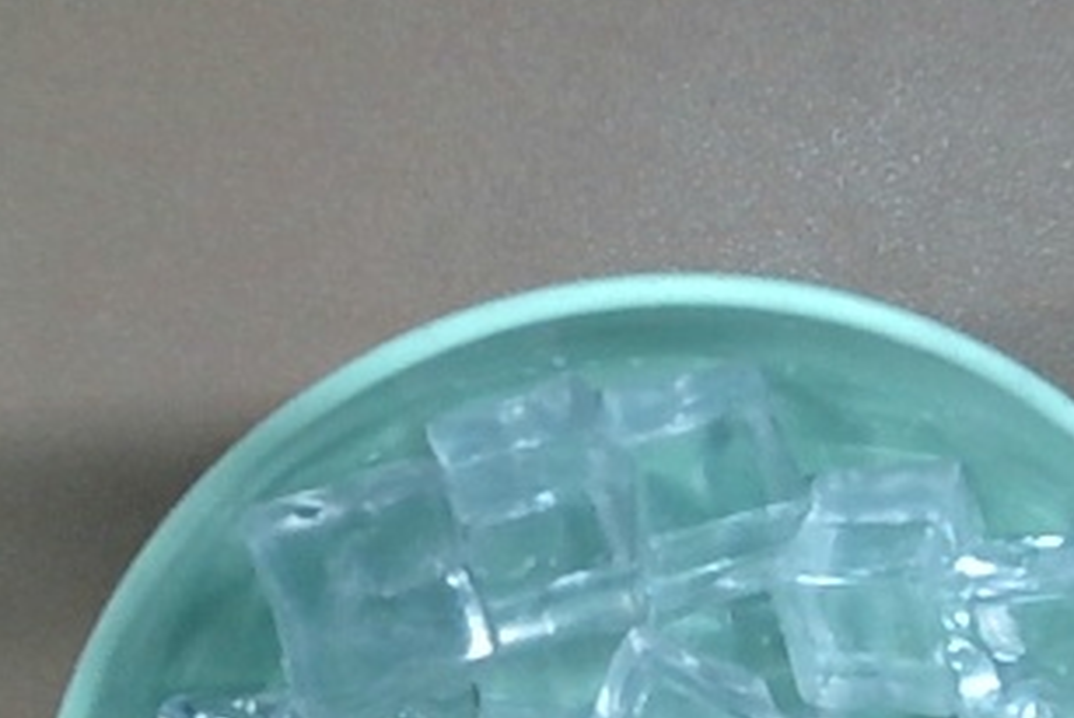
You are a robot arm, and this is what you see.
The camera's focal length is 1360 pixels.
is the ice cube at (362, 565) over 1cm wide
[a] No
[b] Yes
[b]

